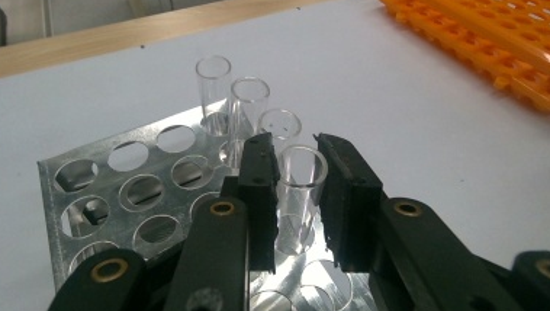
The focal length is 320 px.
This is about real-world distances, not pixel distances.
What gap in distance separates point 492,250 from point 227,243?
0.699 ft

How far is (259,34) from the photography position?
1.181 feet

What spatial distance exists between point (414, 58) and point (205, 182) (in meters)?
0.301

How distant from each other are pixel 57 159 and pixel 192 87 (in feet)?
0.542

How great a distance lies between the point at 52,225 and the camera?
0.123 meters

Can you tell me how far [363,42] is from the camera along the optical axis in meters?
0.359

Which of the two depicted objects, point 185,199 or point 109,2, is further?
point 109,2

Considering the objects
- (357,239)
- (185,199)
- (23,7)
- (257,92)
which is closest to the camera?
(357,239)

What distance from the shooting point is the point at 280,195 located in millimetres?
90

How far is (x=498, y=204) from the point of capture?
23.0cm

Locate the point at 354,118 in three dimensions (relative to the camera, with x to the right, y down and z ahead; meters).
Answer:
(0.069, -0.032, 0.279)

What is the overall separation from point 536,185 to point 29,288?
0.347m

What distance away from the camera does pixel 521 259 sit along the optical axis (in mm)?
63

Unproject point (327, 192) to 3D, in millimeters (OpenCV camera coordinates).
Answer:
(15, 11, 93)

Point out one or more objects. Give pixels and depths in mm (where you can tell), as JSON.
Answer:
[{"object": "metal rack", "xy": [100, 199], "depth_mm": 131}, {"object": "clear glass tube", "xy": [298, 199]}]

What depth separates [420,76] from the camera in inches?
12.77

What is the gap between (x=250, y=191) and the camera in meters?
0.079

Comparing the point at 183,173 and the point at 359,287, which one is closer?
the point at 359,287
